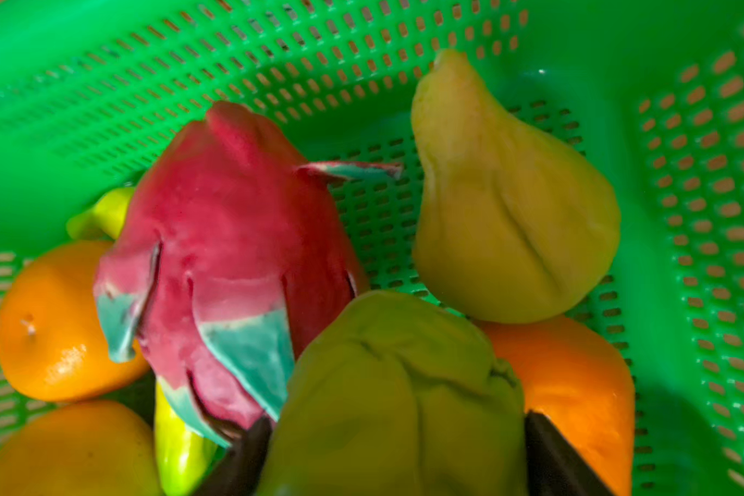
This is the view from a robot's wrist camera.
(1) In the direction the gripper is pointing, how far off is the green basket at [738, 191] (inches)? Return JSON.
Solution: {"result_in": 1.8}
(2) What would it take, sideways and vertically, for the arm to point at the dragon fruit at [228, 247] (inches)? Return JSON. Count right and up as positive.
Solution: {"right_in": -2.1, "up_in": 1.3}
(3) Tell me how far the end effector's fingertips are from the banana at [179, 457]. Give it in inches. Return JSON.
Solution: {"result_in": 5.5}
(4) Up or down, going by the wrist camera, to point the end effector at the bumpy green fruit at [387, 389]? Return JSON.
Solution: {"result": "up"}
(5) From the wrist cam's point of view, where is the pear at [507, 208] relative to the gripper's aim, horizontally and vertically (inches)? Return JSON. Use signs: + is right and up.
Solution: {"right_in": 1.2, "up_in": 1.7}
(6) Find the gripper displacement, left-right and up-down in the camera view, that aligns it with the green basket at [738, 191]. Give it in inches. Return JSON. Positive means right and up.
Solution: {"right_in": 4.1, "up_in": 1.8}
